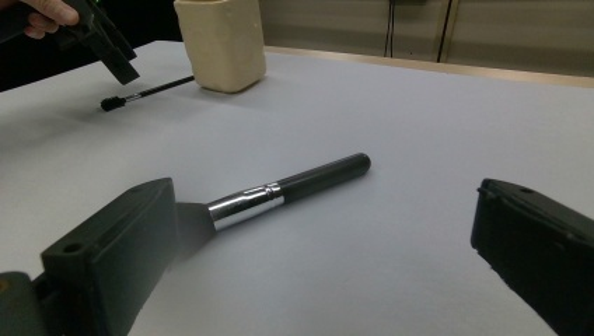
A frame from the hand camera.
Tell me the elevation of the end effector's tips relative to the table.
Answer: ~79mm
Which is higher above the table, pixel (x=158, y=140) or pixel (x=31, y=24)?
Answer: pixel (x=31, y=24)
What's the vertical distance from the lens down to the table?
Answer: ~154mm
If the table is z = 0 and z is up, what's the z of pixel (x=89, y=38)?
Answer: ~89mm
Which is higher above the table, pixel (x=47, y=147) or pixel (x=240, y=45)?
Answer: pixel (x=240, y=45)
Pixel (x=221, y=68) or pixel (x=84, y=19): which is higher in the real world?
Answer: pixel (x=84, y=19)
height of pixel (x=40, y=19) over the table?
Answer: ~107mm
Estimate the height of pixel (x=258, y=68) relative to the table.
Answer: ~20mm
